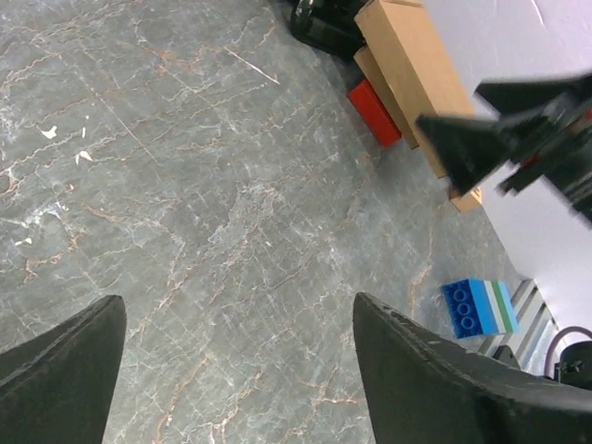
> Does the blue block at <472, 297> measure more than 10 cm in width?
no
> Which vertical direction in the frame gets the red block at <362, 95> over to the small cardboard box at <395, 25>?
up
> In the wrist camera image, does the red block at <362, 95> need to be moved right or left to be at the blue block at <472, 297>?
right
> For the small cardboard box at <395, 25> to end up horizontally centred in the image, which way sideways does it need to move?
left
